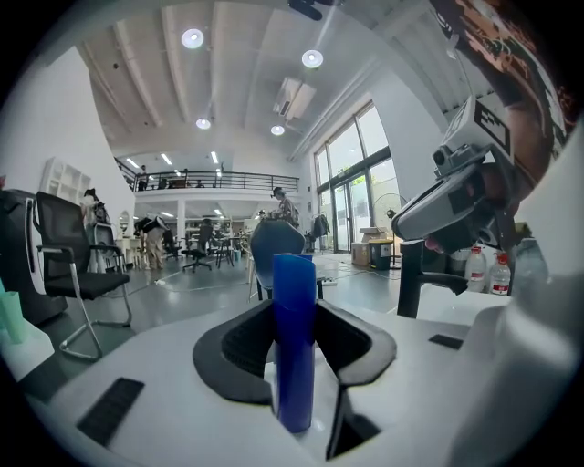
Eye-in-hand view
1. Going by depth from the camera, is the surface at 247,191 the nearer one relative to the surface at 406,162?
No
2. Please tell me the depth of the surface at 332,177 as seen from the camera.
The depth is 477 cm.
3. Which has the larger depth value, the surface at 385,171 or the surface at 340,123?
The surface at 340,123 is more distant.
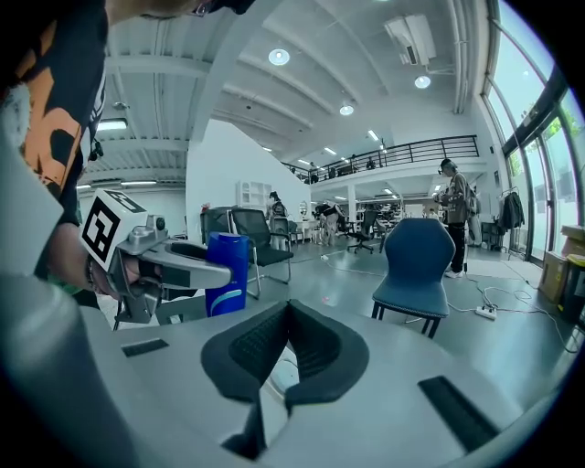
4. Going by depth from the camera, is the surface at 215,256 the nearer one relative to the surface at 203,216?
Yes
5. Please tell me the depth of the surface at 385,150 as seen from the camera.
The depth is 461 cm.
6. Which has the larger depth value, the surface at 278,142 or the surface at 262,272?
The surface at 278,142 is more distant.
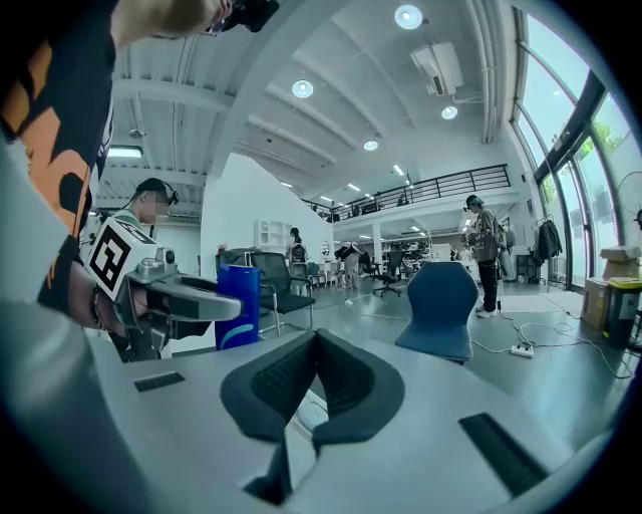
7. Going by depth from the camera, is the surface at 200,183 the nearer one relative to the surface at 354,118?
Yes
8. Please tell me the depth of the surface at 313,180 as seen from the camera.
The depth is 821 cm.
9. Which has the larger depth value, the surface at 210,318 or the surface at 396,343?
The surface at 396,343 is more distant.
